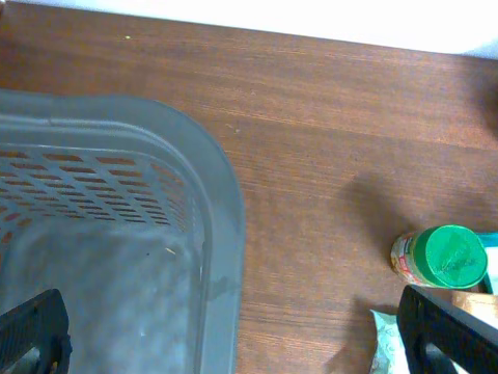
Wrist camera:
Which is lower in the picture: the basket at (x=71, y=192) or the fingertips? the fingertips
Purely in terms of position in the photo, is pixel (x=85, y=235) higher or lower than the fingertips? higher
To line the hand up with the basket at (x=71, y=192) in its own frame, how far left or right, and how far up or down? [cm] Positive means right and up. -14.6, -6.4
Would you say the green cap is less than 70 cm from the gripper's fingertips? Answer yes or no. yes
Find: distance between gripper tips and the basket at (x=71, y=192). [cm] 25.2
